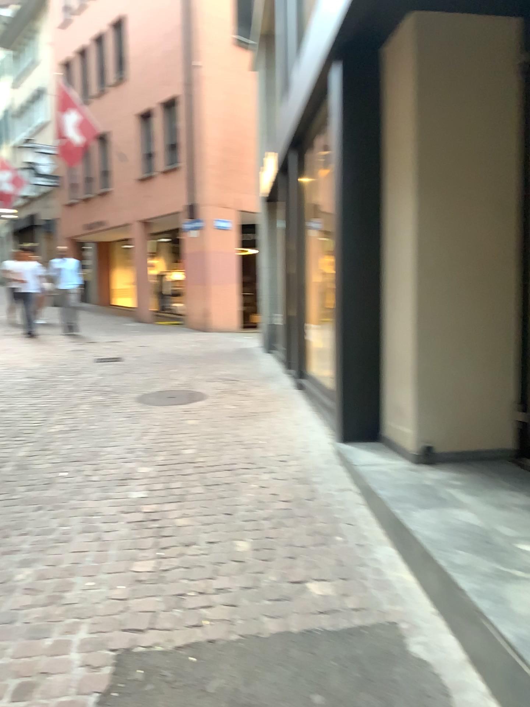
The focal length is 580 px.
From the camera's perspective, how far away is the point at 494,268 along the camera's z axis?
348 cm

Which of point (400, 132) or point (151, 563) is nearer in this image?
point (151, 563)

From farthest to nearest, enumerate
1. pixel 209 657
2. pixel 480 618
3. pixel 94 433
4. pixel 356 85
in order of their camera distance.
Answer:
pixel 94 433 > pixel 356 85 > pixel 209 657 > pixel 480 618

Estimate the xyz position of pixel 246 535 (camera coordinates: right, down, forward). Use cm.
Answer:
(-9, 92, 282)

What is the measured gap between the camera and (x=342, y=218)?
3963 millimetres

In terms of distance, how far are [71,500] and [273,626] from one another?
1662mm

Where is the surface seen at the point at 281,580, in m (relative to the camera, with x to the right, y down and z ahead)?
(0.07, 0.97, 2.41)

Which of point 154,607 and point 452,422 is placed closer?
point 154,607

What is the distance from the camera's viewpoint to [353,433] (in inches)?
160

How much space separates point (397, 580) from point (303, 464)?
4.82 feet

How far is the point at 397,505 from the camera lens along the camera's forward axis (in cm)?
276

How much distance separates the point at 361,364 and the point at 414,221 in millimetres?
1048

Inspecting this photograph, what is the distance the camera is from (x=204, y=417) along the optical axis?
4.97m

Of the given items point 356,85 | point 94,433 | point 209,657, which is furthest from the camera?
point 94,433

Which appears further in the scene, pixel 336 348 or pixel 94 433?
pixel 94 433

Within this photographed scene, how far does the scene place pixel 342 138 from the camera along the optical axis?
13.0ft

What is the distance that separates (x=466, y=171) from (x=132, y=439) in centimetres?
297

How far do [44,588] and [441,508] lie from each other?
176cm

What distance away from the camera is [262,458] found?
154 inches

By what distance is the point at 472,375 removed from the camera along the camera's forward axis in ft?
11.5

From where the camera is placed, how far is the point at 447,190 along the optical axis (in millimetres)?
3420

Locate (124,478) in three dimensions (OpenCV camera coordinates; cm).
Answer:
(-87, 82, 364)

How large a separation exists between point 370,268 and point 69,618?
109 inches
